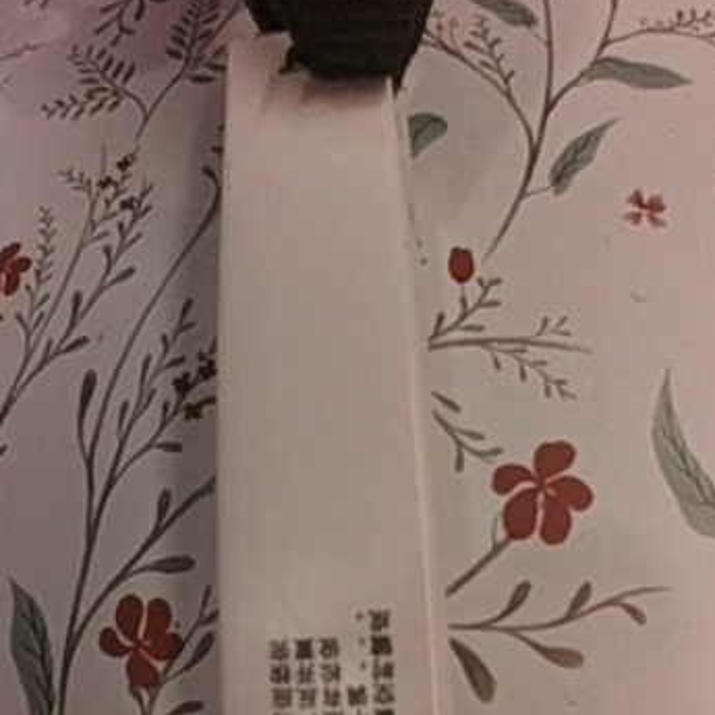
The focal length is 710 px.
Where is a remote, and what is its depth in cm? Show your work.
Position in the image: (318, 411)
Opposite edges: (218, 500), (427, 490)
Span in pixels = sqrt((427 - 218)**2 + (500 - 490)**2) = 209 px
Real span ~ 2.7 cm
Distance = focal length * real span / span in pixels = 710 * 2.7 / 209 = 9.2 cm
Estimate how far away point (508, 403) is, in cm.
12.5
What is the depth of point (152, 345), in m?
0.13
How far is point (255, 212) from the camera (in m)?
0.10
